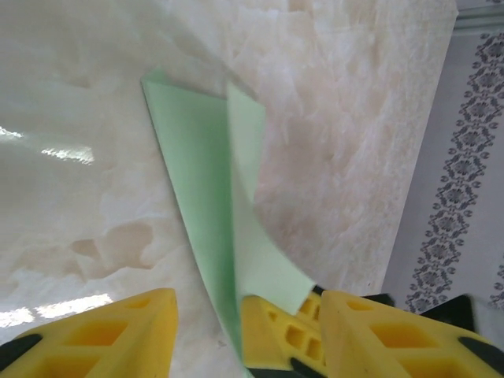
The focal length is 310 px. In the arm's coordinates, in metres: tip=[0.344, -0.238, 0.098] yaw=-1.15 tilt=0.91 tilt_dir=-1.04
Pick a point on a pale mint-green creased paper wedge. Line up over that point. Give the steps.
Pale mint-green creased paper wedge: pixel (240, 264)
Where the gripper would land: (105, 224)
Error right in the image: about 0.048 m
Error up in the image: about -0.029 m
Image right, in the arm's axes = (cos(yaw), sin(yaw)) = (cos(-1.15), sin(-1.15)) = (0.408, -0.913)
Image up, in the arm's axes = (-sin(yaw), cos(yaw)) = (0.913, 0.408)
Move = error right * image right + error up * image up = 0.048 * (0.408, -0.913) + (-0.029) * (0.913, 0.408) = (-0.007, -0.056) m
Target = tip + move = (0.344, -0.238) + (-0.007, -0.056) = (0.337, -0.294) m
Distance to move = sqrt((-0.007)^2 + (-0.056)^2) = 0.056 m
Lined up before the move (within 0.02 m)? 0.056 >= 0.02, so no
